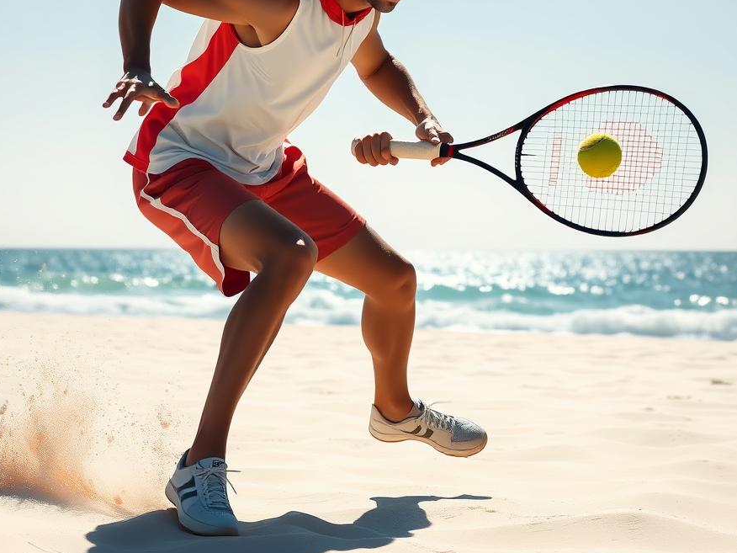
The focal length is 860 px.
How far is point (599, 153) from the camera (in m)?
3.145
